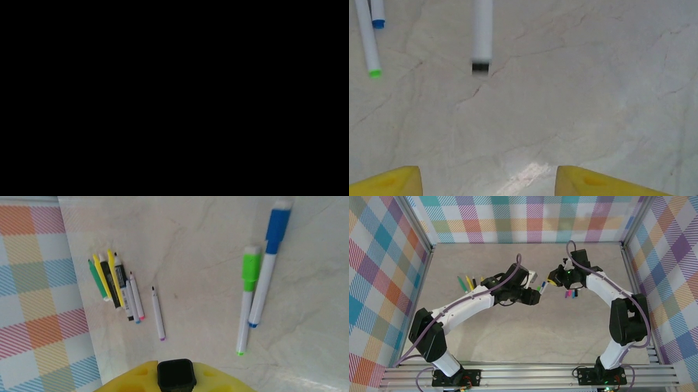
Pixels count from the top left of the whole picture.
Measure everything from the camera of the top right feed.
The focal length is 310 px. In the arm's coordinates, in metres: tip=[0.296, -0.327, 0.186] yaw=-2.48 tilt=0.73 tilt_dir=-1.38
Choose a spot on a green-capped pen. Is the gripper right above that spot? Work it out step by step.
Green-capped pen: pixel (359, 4)
Spot straight below the gripper: (409, 146)
Gap right in the image ≈ -0.044 m
Gap up in the image ≈ 0.108 m
Image right, in the arm's axes = (cos(yaw), sin(yaw)) = (cos(-2.48), sin(-2.48)) = (-0.789, -0.614)
Image up, in the arm's axes = (-sin(yaw), cos(yaw)) = (0.614, -0.789)
Move = gap right × image right + gap up × image up = -0.044 × (-0.789, -0.614) + 0.108 × (0.614, -0.789) = (0.101, -0.058) m
Target = tip + move = (0.296, -0.327) + (0.101, -0.058) = (0.397, -0.385) m
Length of the move = √(0.101² + (-0.058)²) = 0.116 m
Lined up (within 0.02 m)? 0.116 ≥ 0.02, so no
